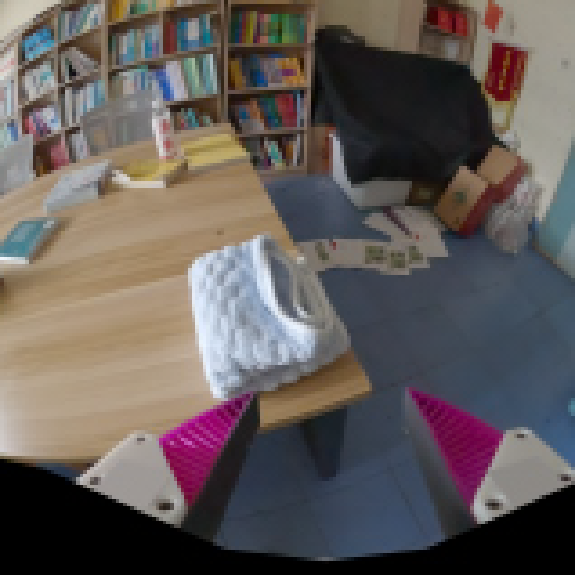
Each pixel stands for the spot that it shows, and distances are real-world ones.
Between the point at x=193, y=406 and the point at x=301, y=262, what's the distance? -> 28.9cm
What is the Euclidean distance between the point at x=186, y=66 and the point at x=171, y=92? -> 20.5cm
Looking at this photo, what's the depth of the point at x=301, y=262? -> 52.7cm
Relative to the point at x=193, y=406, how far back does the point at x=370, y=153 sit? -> 134.8cm
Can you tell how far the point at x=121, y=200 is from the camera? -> 75.4cm
